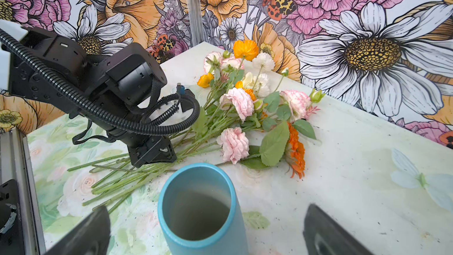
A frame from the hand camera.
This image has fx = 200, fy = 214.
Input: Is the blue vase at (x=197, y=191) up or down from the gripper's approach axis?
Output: down
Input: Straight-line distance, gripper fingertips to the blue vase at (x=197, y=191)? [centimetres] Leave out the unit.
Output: 13.4
